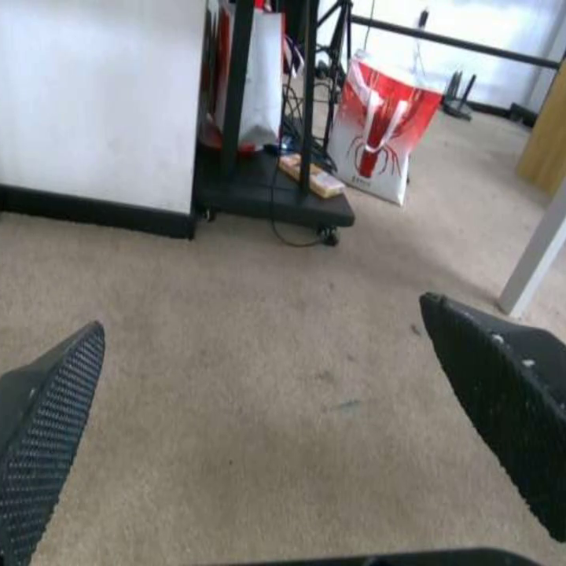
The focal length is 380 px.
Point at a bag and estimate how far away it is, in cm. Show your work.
Pixel: (386, 111)
Endpoints: (337, 112), (417, 141)
Span in pixels = √((417 - 337)² + (141 - 112)²) = 85 px
Physical span ≈ 25.2 cm
Distance = focal length × physical span / span in pixels = 380 × 25.2 / 85 = 112.7 cm
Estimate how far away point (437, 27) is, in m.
2.558
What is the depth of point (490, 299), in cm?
94.3
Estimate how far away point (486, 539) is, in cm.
50.6
